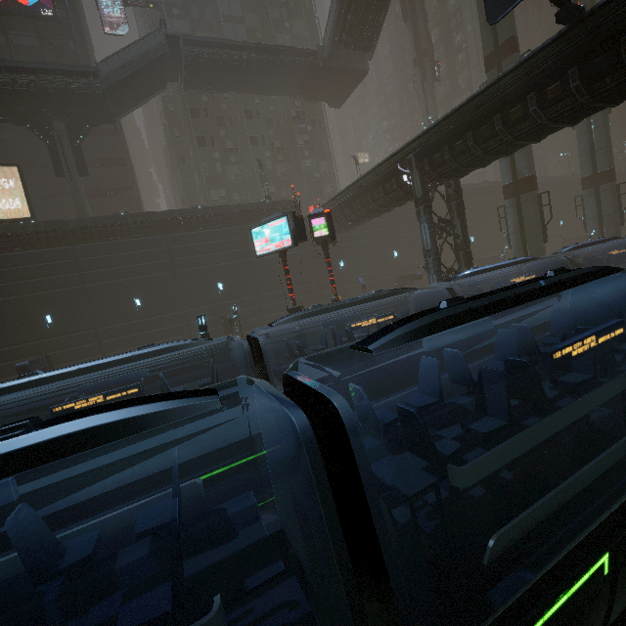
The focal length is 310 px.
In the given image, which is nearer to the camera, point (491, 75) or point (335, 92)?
point (491, 75)

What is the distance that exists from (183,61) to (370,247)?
22972 millimetres

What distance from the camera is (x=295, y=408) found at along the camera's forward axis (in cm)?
319

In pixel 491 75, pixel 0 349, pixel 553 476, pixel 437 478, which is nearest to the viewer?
pixel 437 478

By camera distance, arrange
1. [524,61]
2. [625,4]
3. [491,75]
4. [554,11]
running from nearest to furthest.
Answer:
[625,4] → [524,61] → [491,75] → [554,11]

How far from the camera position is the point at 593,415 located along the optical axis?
7.69 m

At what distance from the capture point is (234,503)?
423 centimetres

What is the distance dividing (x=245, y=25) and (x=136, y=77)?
19380 millimetres

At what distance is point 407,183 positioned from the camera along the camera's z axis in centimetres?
1841

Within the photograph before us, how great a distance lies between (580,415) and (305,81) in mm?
37493

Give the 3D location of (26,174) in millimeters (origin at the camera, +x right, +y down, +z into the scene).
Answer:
(-26651, -12893, 29156)

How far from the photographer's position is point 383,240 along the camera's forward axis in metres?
32.3

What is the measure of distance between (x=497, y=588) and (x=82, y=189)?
33.1m

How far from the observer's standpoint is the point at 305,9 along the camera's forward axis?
40938 millimetres

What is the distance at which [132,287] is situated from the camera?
23281mm

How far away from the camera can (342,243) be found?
30.5 m

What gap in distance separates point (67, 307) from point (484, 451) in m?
26.4

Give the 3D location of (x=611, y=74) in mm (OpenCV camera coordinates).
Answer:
(9375, -7473, 9820)

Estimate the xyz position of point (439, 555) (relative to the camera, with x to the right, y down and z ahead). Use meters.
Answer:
(1.58, 3.02, 3.90)

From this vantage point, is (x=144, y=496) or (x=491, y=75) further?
(x=491, y=75)

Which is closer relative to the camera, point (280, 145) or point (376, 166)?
point (376, 166)

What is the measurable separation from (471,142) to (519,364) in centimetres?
1318

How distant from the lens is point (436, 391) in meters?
5.38
